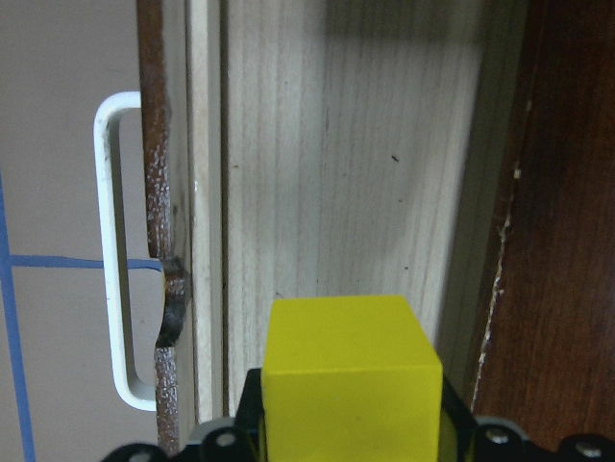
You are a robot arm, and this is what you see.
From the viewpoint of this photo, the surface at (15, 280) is 375mm away.
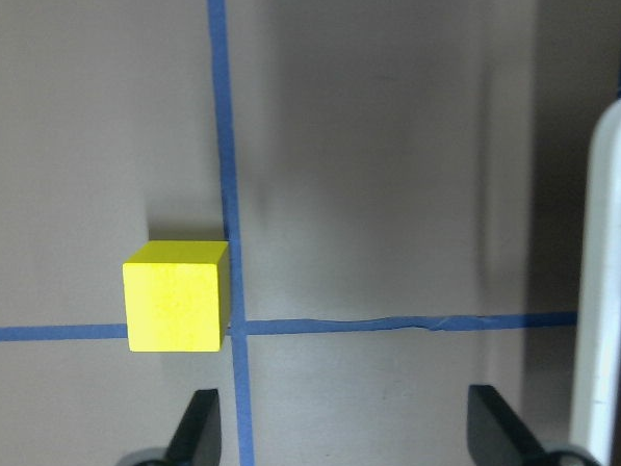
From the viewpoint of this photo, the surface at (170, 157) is 290mm away.
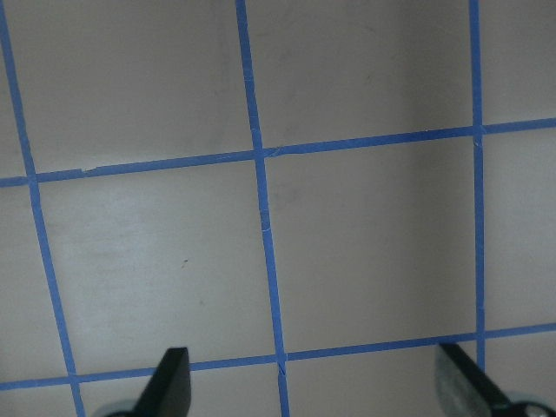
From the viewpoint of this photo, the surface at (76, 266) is 454mm away.
